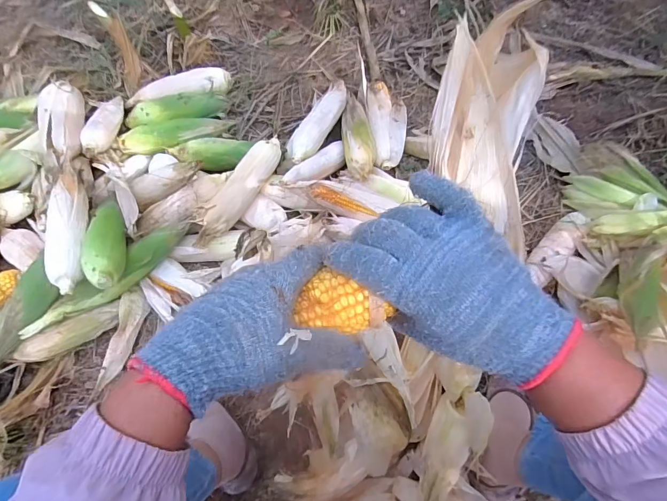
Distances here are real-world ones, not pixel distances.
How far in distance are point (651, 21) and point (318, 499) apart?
4.957ft

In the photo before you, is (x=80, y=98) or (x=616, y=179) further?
(x=80, y=98)

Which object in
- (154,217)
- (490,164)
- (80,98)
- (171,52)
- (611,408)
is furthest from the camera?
(171,52)

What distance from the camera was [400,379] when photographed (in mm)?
582

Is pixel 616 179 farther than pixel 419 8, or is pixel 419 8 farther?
pixel 419 8

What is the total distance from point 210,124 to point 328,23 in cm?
47.7

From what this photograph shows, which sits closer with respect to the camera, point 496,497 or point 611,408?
point 611,408

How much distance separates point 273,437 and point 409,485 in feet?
0.808

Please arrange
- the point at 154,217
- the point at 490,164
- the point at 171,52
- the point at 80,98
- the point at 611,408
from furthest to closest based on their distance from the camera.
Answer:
the point at 171,52 → the point at 80,98 → the point at 154,217 → the point at 490,164 → the point at 611,408

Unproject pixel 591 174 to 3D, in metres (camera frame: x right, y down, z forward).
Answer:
(0.597, -0.176, 0.895)

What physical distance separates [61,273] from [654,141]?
4.309 feet

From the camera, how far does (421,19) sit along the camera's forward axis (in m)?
1.168

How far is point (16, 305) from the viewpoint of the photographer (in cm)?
69.9

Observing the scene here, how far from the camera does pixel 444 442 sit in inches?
24.49

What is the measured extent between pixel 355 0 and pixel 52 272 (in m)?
1.066

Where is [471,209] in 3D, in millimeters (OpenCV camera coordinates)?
(99, -30, 280)

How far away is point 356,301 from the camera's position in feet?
0.960

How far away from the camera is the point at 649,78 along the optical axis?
1047mm

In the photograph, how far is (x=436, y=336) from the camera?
0.913 feet

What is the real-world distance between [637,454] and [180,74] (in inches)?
44.10

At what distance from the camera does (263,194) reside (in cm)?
84.6

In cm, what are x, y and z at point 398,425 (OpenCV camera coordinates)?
(9.7, 26.2, 58.0)

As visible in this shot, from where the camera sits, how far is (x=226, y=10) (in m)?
1.149
